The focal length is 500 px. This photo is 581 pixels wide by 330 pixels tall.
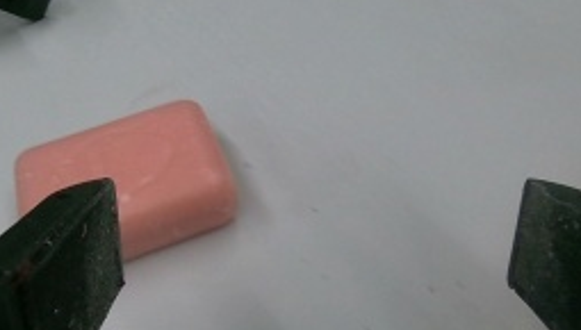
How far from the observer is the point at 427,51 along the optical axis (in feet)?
0.834

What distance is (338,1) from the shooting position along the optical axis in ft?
0.934

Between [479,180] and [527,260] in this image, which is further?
[479,180]

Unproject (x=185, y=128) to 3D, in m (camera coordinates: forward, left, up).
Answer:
(0.191, 0.041, 0.014)

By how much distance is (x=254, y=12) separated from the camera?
28.2 centimetres

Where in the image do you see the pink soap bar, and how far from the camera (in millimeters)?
(126,176), 178 millimeters

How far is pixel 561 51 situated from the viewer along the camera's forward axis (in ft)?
0.819

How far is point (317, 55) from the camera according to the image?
0.839ft

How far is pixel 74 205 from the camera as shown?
84mm

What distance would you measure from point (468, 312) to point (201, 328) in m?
0.092

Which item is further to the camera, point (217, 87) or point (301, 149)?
point (217, 87)

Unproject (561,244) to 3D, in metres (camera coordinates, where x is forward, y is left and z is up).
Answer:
(0.088, -0.048, -0.014)

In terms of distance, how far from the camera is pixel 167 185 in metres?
0.175

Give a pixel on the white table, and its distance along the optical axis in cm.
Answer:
(431, 53), 25.2 cm

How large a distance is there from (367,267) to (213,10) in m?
0.179

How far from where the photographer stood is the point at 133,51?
26.6cm

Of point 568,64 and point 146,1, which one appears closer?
point 568,64

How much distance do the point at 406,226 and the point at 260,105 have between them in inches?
3.53

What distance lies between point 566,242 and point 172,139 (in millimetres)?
139
